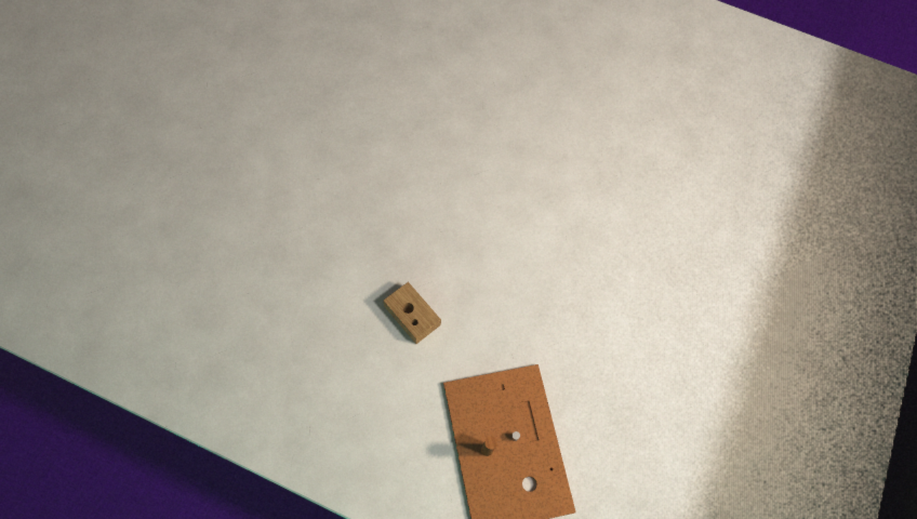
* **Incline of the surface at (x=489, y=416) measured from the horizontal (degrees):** 0
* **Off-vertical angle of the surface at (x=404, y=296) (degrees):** 89
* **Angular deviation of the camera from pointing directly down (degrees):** 23
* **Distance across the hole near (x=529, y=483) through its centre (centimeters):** 2
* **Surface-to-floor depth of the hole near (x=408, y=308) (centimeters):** 2
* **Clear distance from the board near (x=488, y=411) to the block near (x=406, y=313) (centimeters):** 7
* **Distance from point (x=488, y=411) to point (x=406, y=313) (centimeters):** 18
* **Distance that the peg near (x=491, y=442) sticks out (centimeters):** 6
